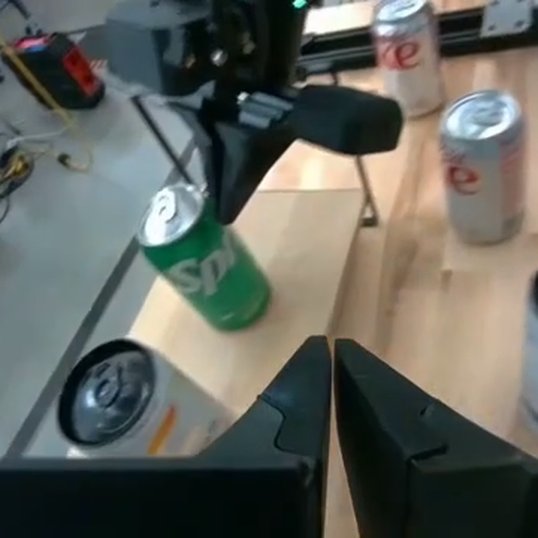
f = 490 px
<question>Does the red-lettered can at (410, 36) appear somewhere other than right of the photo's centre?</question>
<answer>no</answer>
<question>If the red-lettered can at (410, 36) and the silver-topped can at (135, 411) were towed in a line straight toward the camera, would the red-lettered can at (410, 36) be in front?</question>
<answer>no</answer>
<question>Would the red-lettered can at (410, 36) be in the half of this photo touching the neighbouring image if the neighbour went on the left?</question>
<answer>no</answer>
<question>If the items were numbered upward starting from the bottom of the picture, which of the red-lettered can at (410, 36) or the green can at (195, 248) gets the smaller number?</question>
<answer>the green can</answer>
